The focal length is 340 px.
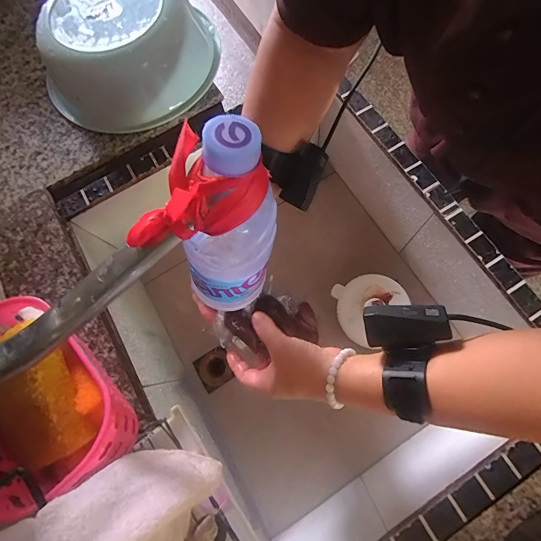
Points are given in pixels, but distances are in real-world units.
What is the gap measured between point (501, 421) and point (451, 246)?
1.046ft

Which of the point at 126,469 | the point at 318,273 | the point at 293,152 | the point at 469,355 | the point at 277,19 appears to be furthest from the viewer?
the point at 318,273

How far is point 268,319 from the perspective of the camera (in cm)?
38.9

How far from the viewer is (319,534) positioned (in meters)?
0.508

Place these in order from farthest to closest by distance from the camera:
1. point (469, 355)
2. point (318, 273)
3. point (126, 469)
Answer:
1. point (318, 273)
2. point (469, 355)
3. point (126, 469)

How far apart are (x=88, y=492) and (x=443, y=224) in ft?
1.636

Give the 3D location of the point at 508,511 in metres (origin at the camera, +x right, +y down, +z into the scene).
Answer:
(0.274, 0.274, 0.393)

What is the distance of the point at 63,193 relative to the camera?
0.571 meters

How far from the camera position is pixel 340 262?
0.681m

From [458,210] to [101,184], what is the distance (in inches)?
21.64

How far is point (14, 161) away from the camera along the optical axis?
576mm

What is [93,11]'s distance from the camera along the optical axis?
524mm

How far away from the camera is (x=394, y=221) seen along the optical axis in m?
0.615

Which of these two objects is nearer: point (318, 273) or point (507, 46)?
point (507, 46)

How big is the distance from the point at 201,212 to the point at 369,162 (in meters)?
0.461

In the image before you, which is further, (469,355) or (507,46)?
(469,355)

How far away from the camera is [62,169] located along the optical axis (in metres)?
0.558

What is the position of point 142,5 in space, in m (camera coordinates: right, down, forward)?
(-0.196, -0.407, 0.514)

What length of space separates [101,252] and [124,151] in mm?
191

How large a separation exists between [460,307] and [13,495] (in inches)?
24.21

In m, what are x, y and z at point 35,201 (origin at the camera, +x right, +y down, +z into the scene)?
(-0.358, -0.107, 0.537)

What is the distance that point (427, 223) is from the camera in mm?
524

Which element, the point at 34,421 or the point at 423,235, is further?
the point at 423,235
